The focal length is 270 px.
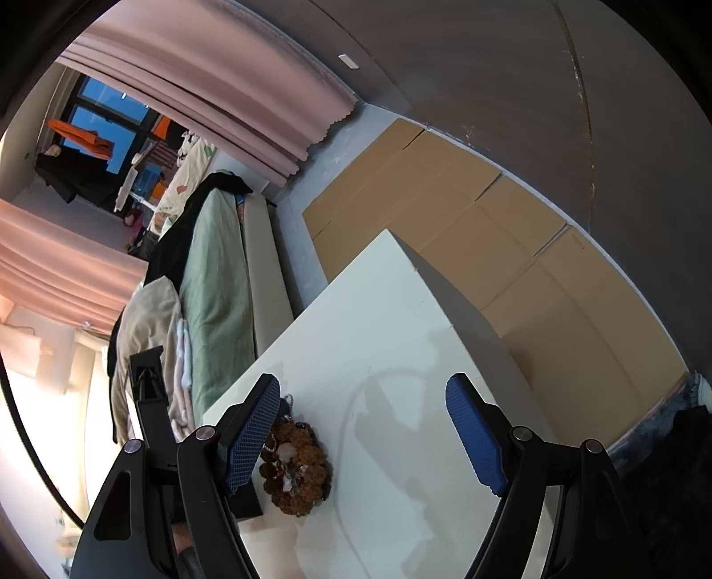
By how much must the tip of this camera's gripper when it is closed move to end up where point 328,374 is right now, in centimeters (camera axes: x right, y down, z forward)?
(-3.0, 2.4, 11.1)

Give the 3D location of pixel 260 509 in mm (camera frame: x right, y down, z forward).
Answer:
(-119, 244, 246)

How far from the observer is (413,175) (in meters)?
0.877

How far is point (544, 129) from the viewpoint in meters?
0.335

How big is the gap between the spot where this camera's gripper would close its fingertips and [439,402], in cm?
6.7

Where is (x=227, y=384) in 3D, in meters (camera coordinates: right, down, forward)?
(-0.281, 0.165, 0.517)

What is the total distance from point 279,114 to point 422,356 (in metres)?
1.499

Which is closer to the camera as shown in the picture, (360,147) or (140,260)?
(360,147)

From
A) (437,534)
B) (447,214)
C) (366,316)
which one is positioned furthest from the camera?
(447,214)

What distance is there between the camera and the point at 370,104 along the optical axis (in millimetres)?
1272

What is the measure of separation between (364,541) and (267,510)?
0.143m

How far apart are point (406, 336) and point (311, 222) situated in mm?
1124

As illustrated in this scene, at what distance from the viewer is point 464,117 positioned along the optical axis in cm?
58.1

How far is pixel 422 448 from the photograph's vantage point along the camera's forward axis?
0.163 m

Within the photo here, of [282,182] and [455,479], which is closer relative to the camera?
[455,479]

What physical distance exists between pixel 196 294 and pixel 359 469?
2.218ft

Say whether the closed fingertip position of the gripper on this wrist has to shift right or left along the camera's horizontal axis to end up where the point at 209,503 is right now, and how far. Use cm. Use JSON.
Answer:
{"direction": "left", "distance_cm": 3.8}

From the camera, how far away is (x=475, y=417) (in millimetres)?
85

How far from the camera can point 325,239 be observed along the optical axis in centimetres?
109.3

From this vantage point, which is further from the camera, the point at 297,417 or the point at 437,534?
the point at 297,417

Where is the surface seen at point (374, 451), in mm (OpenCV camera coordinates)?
(11, 109, 186)

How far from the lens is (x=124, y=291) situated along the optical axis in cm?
149.9

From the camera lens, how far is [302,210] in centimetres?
130.9

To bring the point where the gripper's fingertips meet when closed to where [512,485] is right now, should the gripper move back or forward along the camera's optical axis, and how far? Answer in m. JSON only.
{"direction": "back", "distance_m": 0.075}

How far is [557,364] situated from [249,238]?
1084 millimetres

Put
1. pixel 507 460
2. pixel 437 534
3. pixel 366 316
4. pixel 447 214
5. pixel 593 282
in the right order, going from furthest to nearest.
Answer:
pixel 447 214, pixel 593 282, pixel 366 316, pixel 437 534, pixel 507 460
